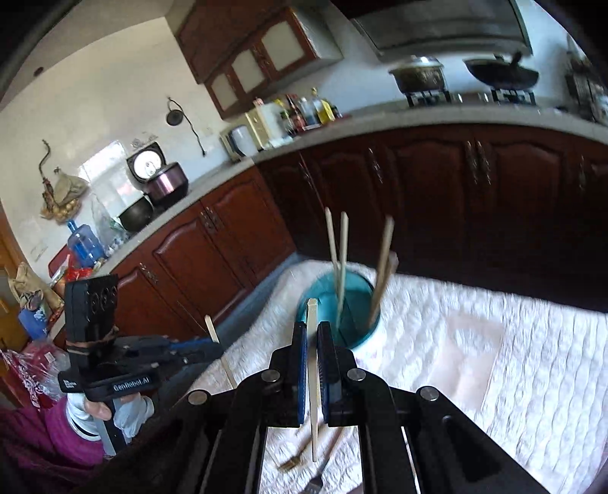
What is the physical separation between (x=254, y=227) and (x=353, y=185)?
0.675 meters

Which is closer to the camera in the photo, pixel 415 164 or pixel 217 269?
pixel 415 164

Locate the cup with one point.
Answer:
(357, 334)

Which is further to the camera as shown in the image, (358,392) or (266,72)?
(266,72)

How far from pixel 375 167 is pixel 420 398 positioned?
0.959m

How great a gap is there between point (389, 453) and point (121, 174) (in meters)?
1.804

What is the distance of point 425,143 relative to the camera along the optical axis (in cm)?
65.9

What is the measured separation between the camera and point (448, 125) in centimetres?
55.3

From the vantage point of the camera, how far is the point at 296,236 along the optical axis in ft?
5.153

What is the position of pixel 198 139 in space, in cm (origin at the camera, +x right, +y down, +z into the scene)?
(-83.4, -101.4, 147.1)

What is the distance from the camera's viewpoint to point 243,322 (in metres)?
1.384

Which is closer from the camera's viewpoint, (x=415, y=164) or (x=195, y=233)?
(x=415, y=164)

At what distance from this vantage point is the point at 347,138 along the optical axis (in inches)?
33.22

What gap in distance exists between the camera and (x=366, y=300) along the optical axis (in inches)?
12.59

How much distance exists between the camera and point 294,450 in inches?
10.76

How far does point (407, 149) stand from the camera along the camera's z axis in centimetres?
72.1

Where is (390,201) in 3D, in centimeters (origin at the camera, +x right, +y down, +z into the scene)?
(36.5, -29.6, 93.6)

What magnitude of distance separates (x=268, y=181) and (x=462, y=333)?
1315 mm
